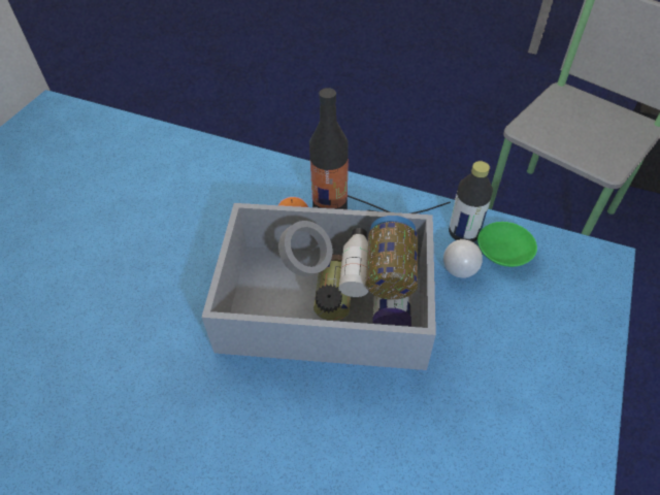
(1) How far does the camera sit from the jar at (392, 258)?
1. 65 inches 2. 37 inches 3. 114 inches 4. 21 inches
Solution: 2
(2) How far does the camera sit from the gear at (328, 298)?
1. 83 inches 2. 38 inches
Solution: 2
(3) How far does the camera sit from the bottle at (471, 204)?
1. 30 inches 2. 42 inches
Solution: 2
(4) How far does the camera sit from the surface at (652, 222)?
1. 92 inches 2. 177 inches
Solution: 1
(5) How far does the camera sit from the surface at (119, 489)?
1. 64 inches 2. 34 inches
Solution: 2
